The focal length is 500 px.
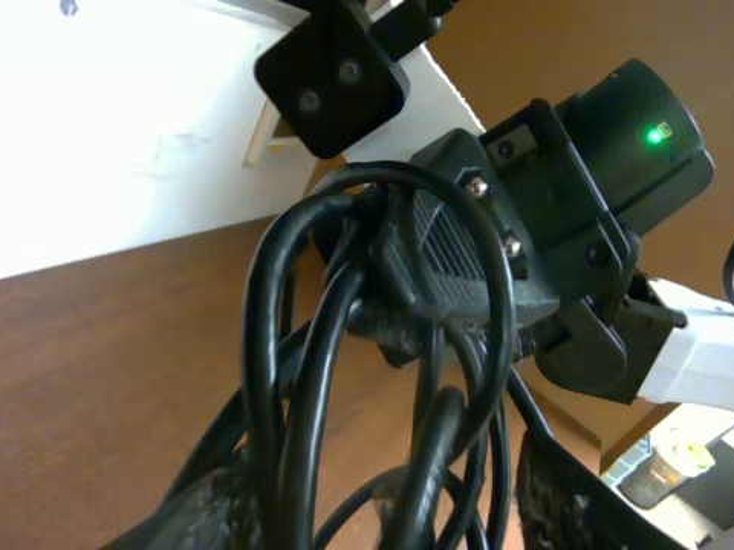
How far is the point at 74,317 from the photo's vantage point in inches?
25.12

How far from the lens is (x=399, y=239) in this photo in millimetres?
112

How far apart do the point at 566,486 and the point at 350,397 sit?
0.68m

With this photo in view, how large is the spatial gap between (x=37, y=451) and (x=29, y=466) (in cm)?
1.6

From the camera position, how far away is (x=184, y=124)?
0.72 meters

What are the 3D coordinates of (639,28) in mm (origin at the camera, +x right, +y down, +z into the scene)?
(422, -383, 726)

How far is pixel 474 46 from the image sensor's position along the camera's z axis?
869 mm

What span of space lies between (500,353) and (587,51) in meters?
0.84

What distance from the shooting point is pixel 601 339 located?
0.23m

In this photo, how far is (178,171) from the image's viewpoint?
30.20 inches

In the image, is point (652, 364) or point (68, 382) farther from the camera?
point (68, 382)

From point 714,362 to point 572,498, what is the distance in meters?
0.24

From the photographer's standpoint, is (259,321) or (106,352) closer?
(259,321)

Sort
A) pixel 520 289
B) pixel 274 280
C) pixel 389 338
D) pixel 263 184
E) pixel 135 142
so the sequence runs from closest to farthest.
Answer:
1. pixel 274 280
2. pixel 389 338
3. pixel 520 289
4. pixel 135 142
5. pixel 263 184

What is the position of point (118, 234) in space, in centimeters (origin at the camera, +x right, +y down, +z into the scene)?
(-35.7, -5.9, 75.2)

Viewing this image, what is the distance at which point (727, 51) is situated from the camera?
0.68 metres

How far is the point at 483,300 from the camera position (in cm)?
12.4
